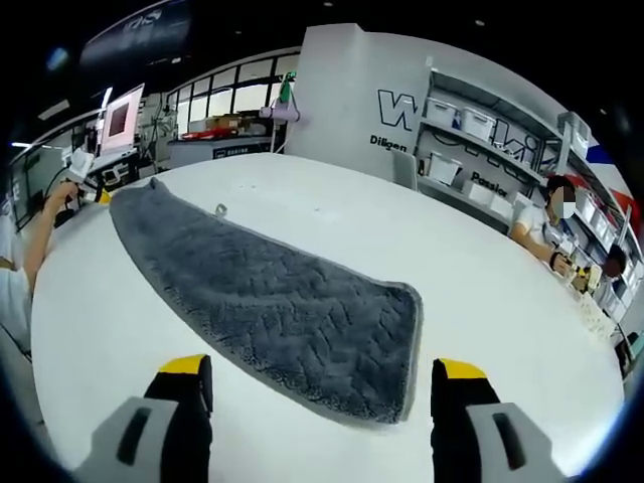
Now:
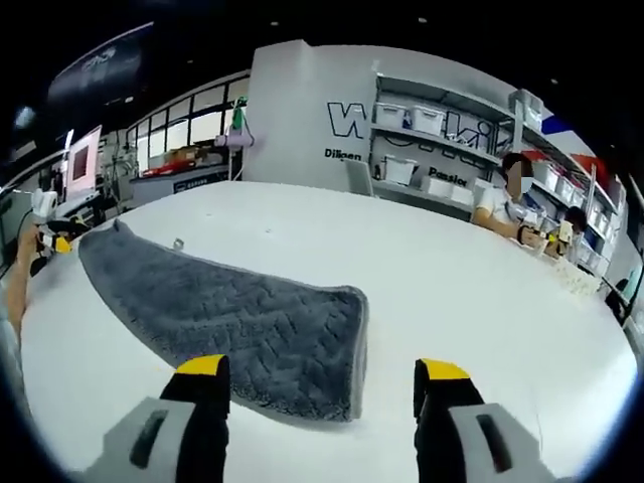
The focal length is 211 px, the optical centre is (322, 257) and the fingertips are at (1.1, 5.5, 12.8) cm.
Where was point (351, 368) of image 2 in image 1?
[407, 370]
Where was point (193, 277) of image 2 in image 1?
[238, 248]
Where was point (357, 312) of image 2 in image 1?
[412, 312]
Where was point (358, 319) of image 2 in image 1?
[413, 320]
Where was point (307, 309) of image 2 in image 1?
[362, 301]
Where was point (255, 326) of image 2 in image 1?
[309, 312]
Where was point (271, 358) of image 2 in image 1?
[324, 349]
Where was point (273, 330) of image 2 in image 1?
[327, 319]
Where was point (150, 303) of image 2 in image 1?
[189, 271]
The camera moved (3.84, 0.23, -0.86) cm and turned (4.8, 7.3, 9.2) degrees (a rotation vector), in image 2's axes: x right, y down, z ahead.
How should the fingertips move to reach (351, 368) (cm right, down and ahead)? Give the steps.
Same point in image 1: (407, 370)
Lens distortion: too large to triangulate
Estimated depth ≈ 14.0 cm
Right of the camera ≈ 2.1 cm
Down from the camera ≈ 8.2 cm
Offset = (right, down, depth) - fingertips = (2.1, 8.2, 14.0) - (1.1, 5.5, 12.8) = (1.0, 2.7, 1.2) cm
Between the fingers? no
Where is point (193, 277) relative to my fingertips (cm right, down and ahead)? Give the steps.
Same point in image 1: (238, 248)
Lens distortion: too large to triangulate
Estimated depth ≈ 25.4 cm
Right of the camera ≈ -18.0 cm
Down from the camera ≈ 2.7 cm
Offset = (right, down, depth) - fingertips = (-18.0, 2.7, 25.4) - (1.1, 5.5, 12.8) = (-19.1, -2.8, 12.6) cm
Between the fingers? no
